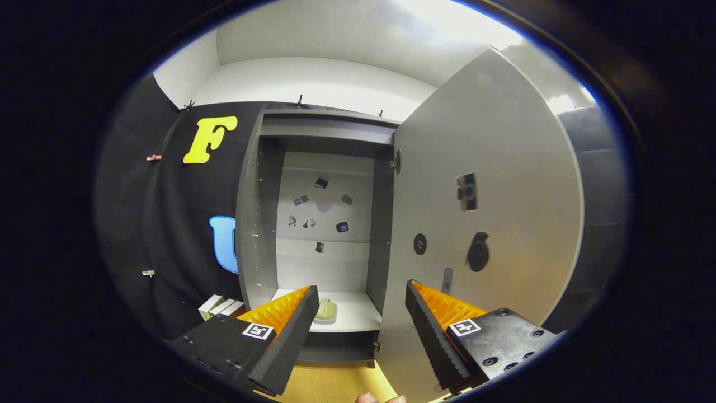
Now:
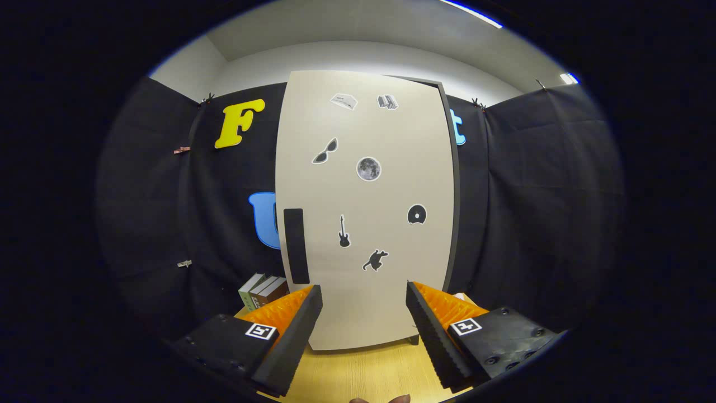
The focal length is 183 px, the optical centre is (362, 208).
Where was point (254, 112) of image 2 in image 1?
[225, 130]
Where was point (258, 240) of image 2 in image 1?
[216, 263]
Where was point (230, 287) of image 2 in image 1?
[192, 304]
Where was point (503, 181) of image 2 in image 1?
hidden
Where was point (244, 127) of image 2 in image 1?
[213, 145]
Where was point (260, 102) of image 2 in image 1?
[233, 119]
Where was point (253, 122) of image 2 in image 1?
[222, 141]
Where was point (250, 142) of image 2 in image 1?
[217, 162]
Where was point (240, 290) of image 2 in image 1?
[200, 308]
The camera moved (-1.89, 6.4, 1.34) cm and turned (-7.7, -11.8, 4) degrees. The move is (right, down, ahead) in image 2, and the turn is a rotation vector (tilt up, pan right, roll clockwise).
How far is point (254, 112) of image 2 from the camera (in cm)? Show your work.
Match in image 1: (225, 130)
Lens distortion: too large to triangulate
Estimated depth ≈ 66.3 cm
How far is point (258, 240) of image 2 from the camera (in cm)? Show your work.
Match in image 1: (216, 263)
Lens distortion: too large to triangulate
Estimated depth ≈ 75.0 cm
